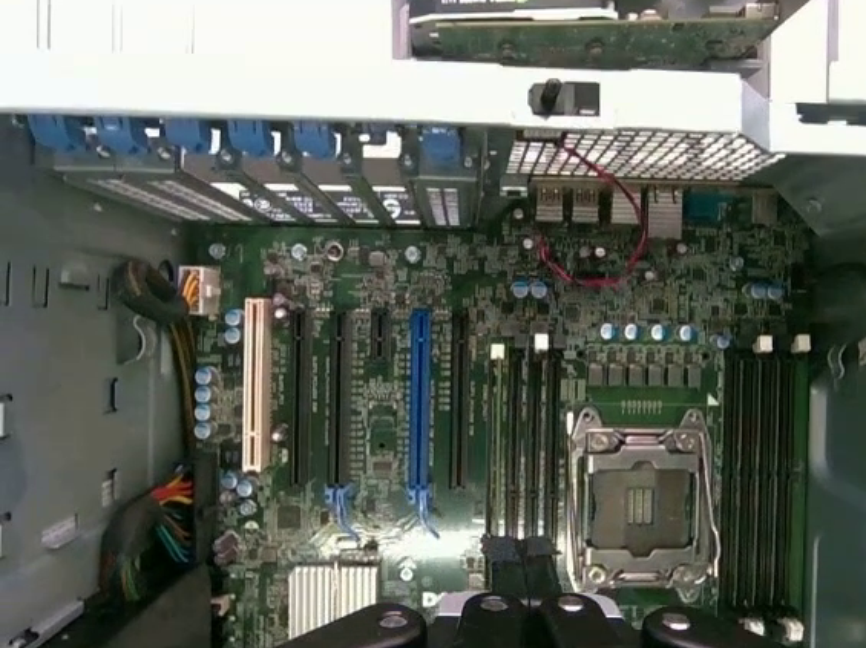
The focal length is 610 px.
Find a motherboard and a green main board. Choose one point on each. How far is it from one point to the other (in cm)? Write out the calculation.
Motherboard: at (414, 396), depth ≈ 30.9 cm
Green main board: at (685, 281), depth ≈ 32.2 cm
Gap in the image plane ≈ 15.5 cm
Depth gap = 32.2 − 30.9 = 1.3 cm
Straight-line distance = √(gap in the image plane² + depth gap²) = √(15.5² + 1.3²) = 15.6 cm
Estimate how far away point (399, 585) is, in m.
0.316
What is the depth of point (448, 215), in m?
0.278
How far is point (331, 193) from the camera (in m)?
0.239
